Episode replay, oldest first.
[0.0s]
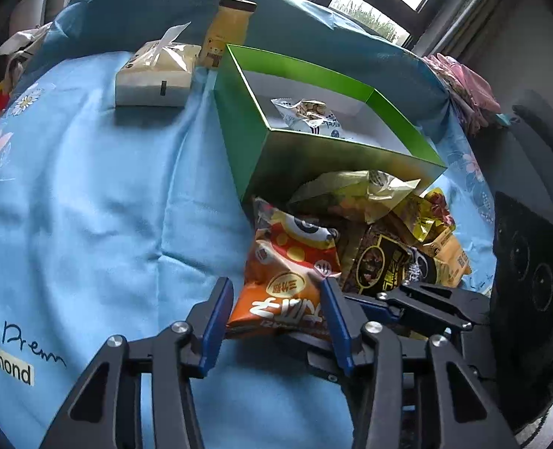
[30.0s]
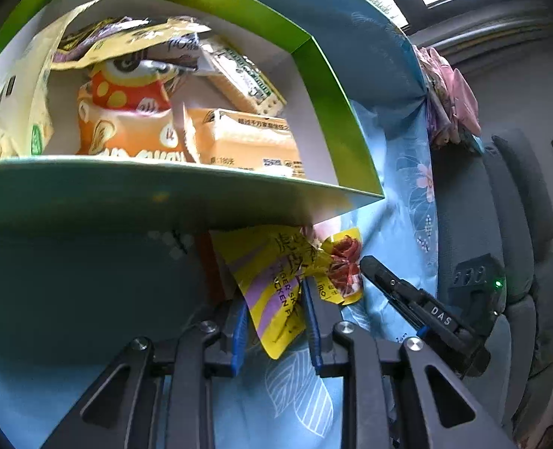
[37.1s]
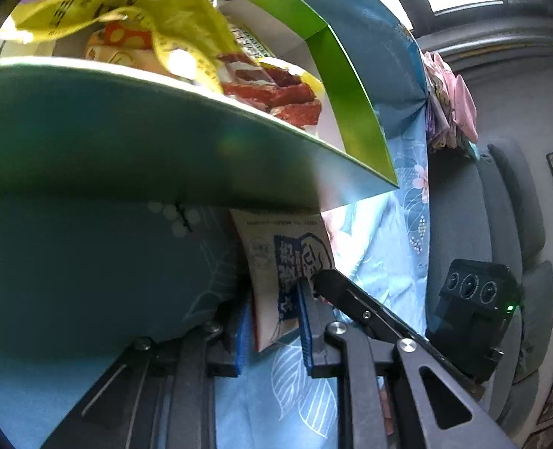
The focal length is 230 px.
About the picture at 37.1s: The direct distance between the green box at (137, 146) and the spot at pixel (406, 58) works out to 61 cm.
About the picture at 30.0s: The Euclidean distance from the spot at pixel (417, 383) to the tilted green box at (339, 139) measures 18 cm.
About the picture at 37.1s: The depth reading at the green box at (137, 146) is 5 cm.
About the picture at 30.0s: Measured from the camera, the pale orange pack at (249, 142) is 13 cm away.
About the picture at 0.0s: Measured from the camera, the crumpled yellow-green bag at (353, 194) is 15 cm away.
